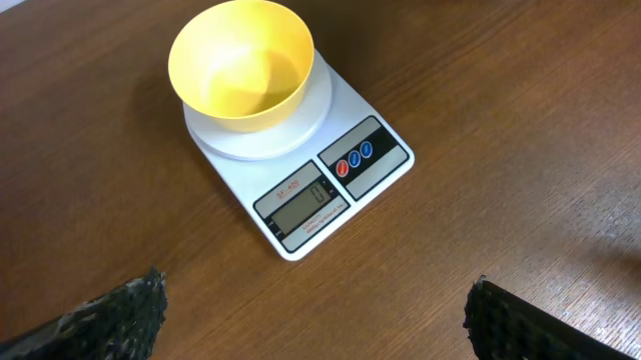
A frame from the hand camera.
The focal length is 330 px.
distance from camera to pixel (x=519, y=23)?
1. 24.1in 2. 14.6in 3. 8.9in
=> 2
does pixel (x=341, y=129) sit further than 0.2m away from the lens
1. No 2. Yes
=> 2
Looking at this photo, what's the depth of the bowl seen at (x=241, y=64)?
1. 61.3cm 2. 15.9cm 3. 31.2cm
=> 3
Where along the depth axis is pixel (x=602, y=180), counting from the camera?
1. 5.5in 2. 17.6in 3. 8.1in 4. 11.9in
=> 4
